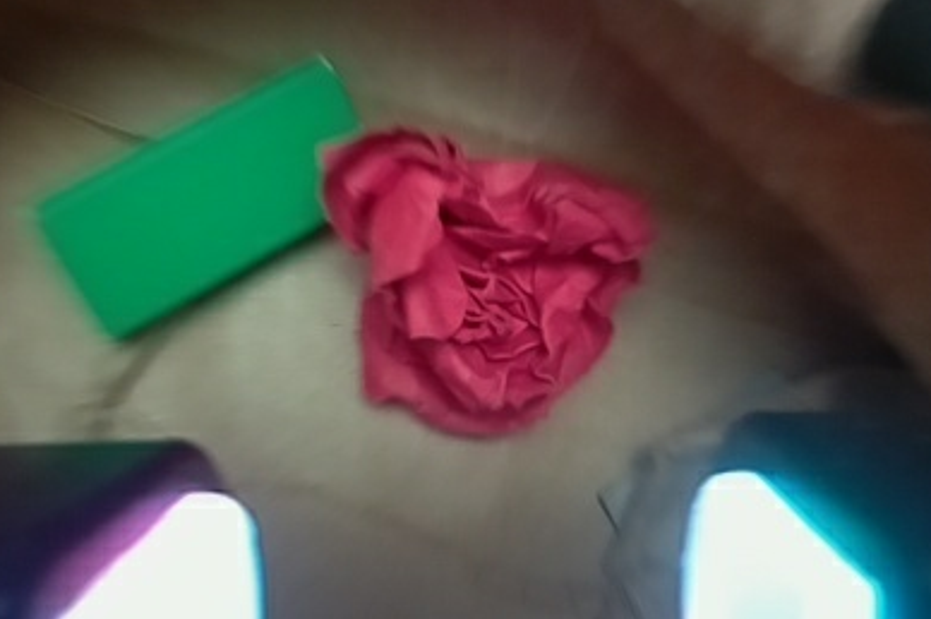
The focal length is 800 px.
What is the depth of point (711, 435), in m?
0.158
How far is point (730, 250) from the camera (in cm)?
16.6
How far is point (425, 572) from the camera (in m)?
0.150
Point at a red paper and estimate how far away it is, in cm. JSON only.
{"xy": [502, 260], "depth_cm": 15.3}
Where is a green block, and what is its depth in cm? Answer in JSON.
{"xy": [219, 195], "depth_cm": 15.4}
